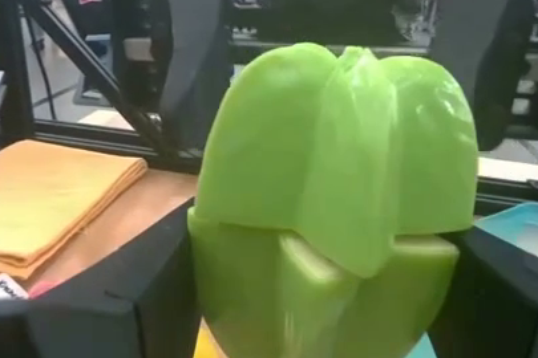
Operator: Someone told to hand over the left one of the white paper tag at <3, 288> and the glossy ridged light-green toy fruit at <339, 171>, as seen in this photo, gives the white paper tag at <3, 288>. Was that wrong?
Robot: no
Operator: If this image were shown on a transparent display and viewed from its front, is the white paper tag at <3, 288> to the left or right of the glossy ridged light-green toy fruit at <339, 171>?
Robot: left
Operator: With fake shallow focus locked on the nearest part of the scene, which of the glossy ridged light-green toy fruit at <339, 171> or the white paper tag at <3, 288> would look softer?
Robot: the white paper tag
